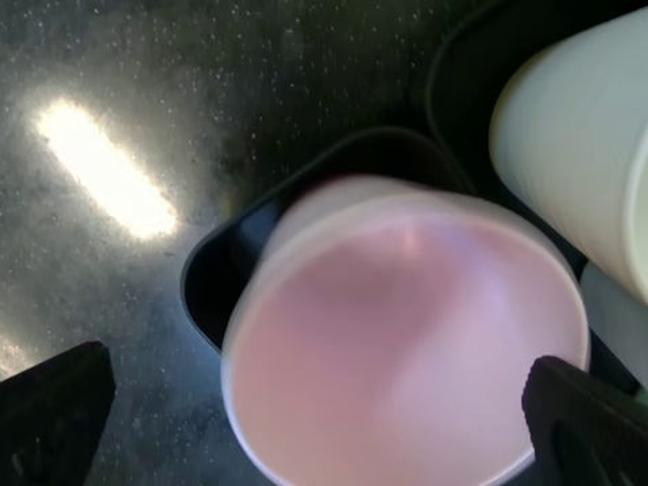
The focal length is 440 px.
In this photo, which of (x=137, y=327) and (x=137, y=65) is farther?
(x=137, y=327)

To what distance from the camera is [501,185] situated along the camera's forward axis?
0.18 m

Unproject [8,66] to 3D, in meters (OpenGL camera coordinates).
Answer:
(-0.105, 0.059, -0.138)

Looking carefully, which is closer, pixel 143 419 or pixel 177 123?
pixel 177 123

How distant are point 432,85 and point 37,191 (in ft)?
0.49

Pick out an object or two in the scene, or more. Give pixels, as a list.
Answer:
- pink cup (407, 339)

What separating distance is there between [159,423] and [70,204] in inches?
3.93

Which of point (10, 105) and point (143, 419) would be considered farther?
point (143, 419)

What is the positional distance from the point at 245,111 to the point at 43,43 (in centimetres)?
6.9

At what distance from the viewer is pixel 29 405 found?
0.220 ft

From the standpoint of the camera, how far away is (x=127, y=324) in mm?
169

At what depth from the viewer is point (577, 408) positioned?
3.19 inches

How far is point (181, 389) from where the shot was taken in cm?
18.2

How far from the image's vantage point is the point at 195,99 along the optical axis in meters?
0.15

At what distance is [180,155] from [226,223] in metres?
0.03

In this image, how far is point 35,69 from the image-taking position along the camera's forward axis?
0.459ft

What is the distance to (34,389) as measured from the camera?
0.235 ft

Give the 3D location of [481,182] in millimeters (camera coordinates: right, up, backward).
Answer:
(62, 24, -178)
